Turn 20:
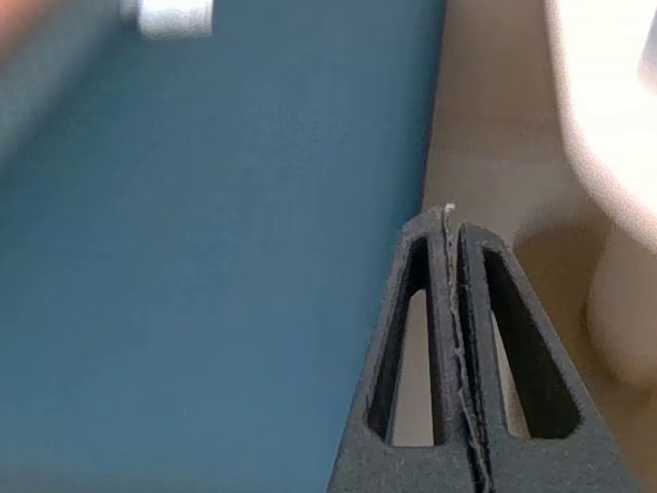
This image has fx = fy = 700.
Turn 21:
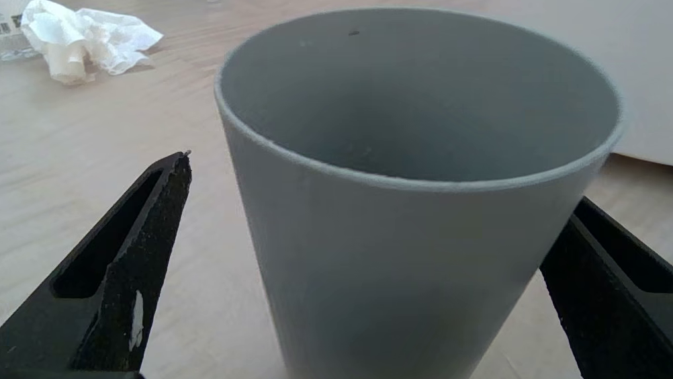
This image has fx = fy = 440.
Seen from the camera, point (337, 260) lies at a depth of 2.8 inches.
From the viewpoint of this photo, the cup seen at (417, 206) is 2.3 inches away.
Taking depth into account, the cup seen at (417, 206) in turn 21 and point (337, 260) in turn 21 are 0.7 inches apart.
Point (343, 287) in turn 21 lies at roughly 2.9 inches from the camera.
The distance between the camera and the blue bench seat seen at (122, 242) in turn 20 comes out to 30.0 inches.
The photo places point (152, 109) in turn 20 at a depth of 37.4 inches.
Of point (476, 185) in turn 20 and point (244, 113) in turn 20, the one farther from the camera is point (476, 185) in turn 20.
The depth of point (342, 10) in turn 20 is 46.2 inches.
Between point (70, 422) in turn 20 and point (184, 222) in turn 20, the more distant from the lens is point (184, 222) in turn 20.
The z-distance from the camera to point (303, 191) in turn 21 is 2.5 inches.
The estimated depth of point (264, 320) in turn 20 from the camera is 26.9 inches.
